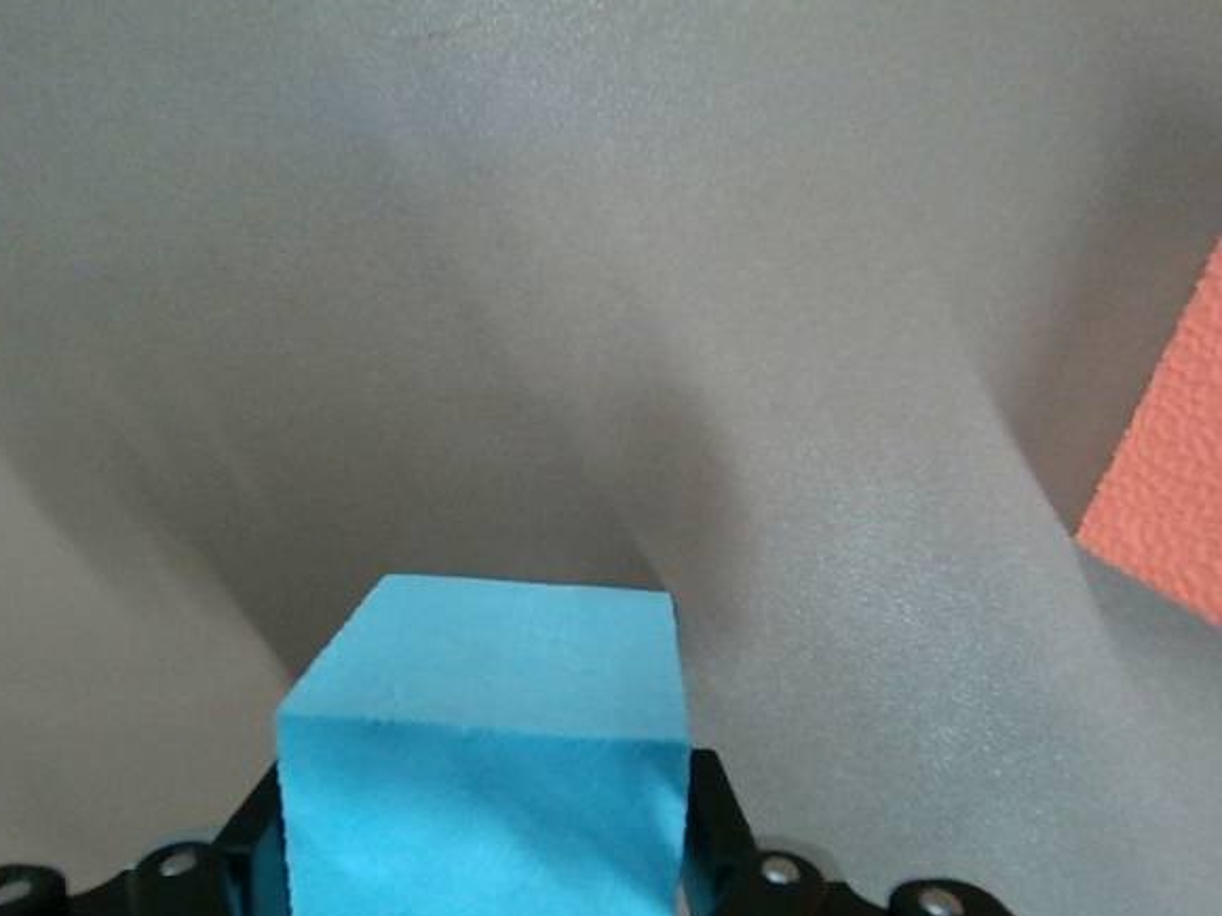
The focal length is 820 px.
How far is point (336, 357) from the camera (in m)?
0.164
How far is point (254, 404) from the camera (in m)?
0.169
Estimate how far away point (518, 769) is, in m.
0.115
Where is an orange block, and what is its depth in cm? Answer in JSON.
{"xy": [1153, 516], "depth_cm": 13.9}
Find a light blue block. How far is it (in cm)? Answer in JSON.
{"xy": [484, 737], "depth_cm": 11.4}
